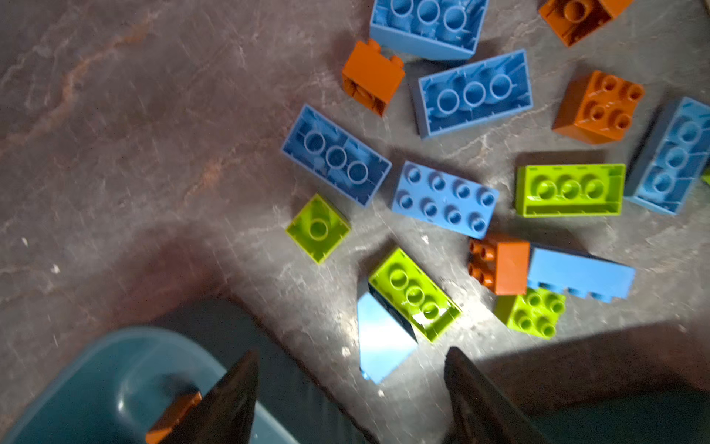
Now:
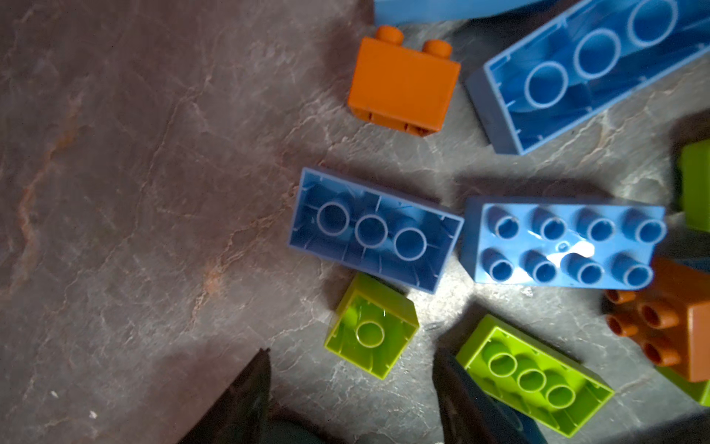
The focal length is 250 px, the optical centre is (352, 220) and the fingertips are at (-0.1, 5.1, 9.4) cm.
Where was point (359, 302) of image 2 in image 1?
[317, 202]
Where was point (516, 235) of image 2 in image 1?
[418, 182]
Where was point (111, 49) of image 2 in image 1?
out of view
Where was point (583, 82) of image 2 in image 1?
[469, 110]
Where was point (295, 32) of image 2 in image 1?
[321, 29]
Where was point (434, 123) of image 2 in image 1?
[386, 98]
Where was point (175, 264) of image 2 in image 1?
[184, 154]
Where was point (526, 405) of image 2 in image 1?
[409, 314]
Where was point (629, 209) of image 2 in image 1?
[481, 186]
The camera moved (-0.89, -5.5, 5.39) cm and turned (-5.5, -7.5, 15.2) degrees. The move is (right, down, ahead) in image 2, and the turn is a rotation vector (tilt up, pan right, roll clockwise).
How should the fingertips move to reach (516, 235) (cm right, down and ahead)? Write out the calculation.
Same point in image 1: (418, 182)
Lens distortion: small
With the camera's turn undone = (418, 182) rotated by (5.5, 7.5, -15.2) degrees = (439, 133)
Shift in y = 133 − 235 = -102 px
Pixels from centre = 133 − 220 = -87 px
Depth = (focal length × move down − pixels from centre × move ahead) / shift = (250 × (-5.5) − (-87) × 5.39) / (-102) = (-1375 − (-468.93)) / (-102) = -906.07 / (-102) = 8.9 cm
Right of the camera = (x − centre x) × depth / focal length = (516 − 352) × 8.9 / 250 = 5.8 cm
Down from the camera = (y − centre y) × depth / focal length = (235 − 220) × 8.9 / 250 = 0.5 cm
From the fingertips = (right, down, depth) − fingertips = (5.8, 0.5, 8.9) − (-0.1, 5.1, 9.4) = (5.9, -4.6, -0.5) cm
If I closed now, would that point be between the fingertips? no
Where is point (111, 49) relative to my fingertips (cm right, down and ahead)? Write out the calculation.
Same point in image 1: out of view, so can't triangulate
Depth ≈ 11.5 cm
Right of the camera ≈ -11.2 cm
Down from the camera ≈ -7.4 cm
From the fingertips = (right, down, depth) − fingertips = (-11.2, -7.4, 11.5) − (-0.1, 5.1, 9.4) = (-11.1, -12.5, 2.1) cm
If I closed now, would that point be between the fingertips? no
